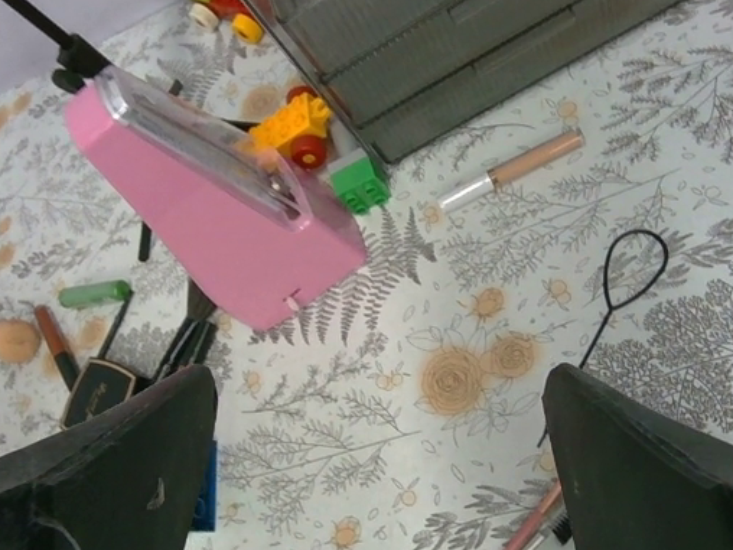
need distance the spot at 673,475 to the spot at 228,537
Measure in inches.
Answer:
15.7in or so.
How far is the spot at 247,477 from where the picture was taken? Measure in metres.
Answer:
0.434m.
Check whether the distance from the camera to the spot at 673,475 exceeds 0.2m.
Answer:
nope
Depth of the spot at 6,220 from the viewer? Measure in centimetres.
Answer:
Estimated at 66.8cm.
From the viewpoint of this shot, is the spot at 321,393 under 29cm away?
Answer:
nope
